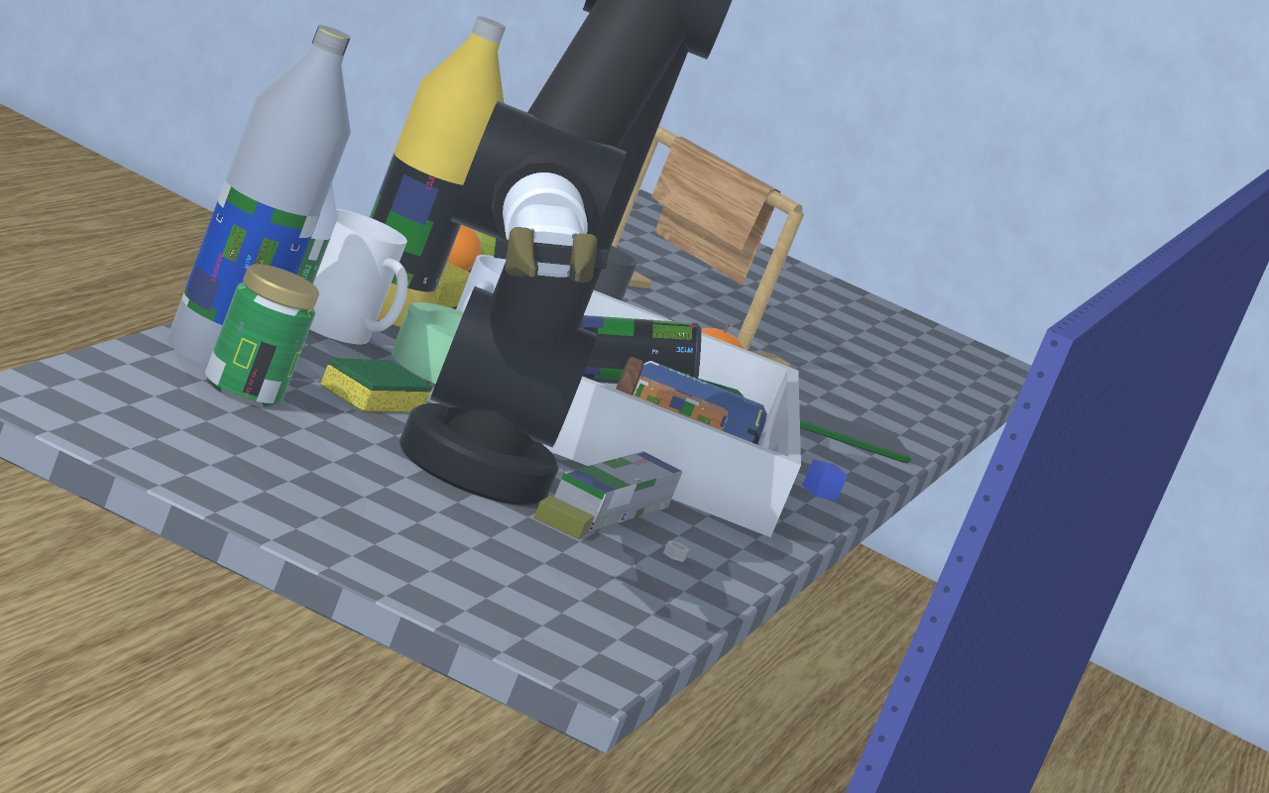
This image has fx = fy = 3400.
Which of these two is further from the camera: the block at (564,516), the point at (711,374)?
Answer: The point at (711,374) is the farther one.
If I drew a straight line from the block at (564,516) to the box at (620,488), how long would it be? Measure in centimetres.
Answer: Just about 8 centimeters.
how far away is the box at (620,488) from the camera in this shot
Measure in centimetres.
Answer: About 298 centimeters from the camera.
Is the jar at (263,335) out past 180 centimeters from the camera? (Y/N)
Answer: Y
How much distance separates the camera from the bottle at (438,160)? Measure in centimetres.
Answer: 332 centimeters from the camera.
